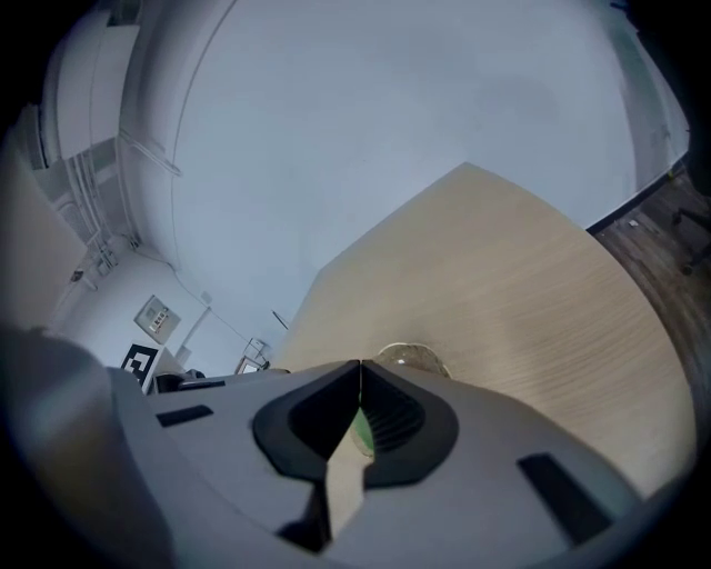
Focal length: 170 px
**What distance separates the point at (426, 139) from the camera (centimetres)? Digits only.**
50.4

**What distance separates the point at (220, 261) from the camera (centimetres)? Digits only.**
128.7

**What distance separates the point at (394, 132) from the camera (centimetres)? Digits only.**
51.1

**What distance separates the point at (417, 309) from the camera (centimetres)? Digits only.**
29.1

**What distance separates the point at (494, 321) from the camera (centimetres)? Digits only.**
17.5

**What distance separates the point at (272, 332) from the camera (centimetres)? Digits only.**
207.1

